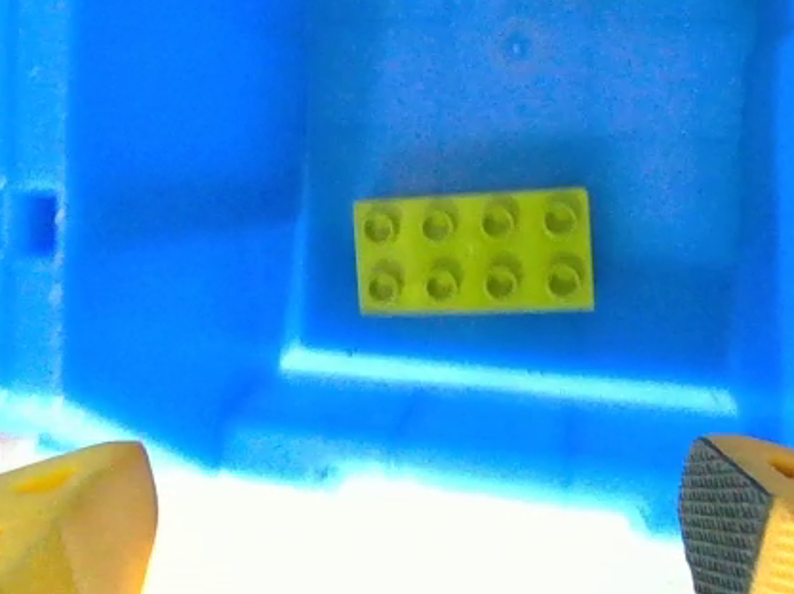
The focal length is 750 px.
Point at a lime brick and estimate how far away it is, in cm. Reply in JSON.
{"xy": [473, 250], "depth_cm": 20.6}
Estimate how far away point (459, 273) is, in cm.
20.6
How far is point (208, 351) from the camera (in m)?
0.18
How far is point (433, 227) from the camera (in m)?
0.21
